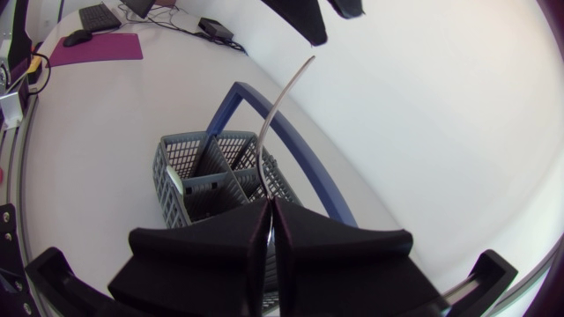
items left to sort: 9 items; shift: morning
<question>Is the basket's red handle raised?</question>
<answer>The basket's raised handle is blue, not red.</answer>
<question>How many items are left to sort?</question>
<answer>9 items</answer>
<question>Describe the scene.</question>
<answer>A grey plastic basket with compartments and a blue handle stands on a white table, with a thin, pale, long-handled item in it. Dark gripper parts show at the bottom and top of the view. A keyboard, a mouse and cables are at the far end of the table, near a white wall.</answer>
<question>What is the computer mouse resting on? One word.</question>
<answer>Mat</answer>
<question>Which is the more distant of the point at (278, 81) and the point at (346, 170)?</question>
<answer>the point at (278, 81)</answer>
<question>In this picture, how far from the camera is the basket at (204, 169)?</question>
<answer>27.9 centimeters</answer>
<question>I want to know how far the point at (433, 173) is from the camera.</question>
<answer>51.7 centimeters</answer>
